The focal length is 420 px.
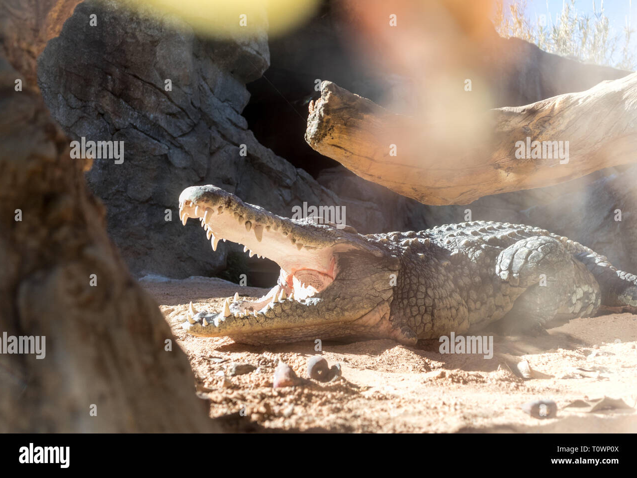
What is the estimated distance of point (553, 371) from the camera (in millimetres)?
2486

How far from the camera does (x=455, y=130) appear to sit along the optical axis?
333 centimetres

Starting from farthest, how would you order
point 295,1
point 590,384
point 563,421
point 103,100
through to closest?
point 295,1, point 103,100, point 590,384, point 563,421

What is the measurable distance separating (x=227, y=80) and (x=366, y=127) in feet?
18.5

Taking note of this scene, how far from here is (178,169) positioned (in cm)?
686

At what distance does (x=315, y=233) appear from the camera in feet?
10.3

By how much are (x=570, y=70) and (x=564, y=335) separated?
33.7 feet

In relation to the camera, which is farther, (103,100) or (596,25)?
(596,25)

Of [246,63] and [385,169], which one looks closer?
[385,169]

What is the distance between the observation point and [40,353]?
2.71ft

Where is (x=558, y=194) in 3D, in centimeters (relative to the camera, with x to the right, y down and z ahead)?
(583, -109, 1031)

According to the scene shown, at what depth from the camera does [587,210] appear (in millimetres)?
7818

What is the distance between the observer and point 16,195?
91 cm

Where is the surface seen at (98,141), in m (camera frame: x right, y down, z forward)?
(-3.23, -1.43, 6.23)

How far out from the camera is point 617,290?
14.2ft

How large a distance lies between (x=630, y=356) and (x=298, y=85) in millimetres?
9998

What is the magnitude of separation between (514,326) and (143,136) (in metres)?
5.73

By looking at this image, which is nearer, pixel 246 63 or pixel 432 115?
pixel 432 115

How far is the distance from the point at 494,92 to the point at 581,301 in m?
8.81

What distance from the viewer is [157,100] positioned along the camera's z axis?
22.0 ft

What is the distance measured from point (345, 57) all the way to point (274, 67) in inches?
73.6

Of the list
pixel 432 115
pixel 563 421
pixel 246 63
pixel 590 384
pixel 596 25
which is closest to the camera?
pixel 563 421

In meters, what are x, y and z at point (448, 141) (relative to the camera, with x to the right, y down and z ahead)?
(1.04, -0.77, 3.38)
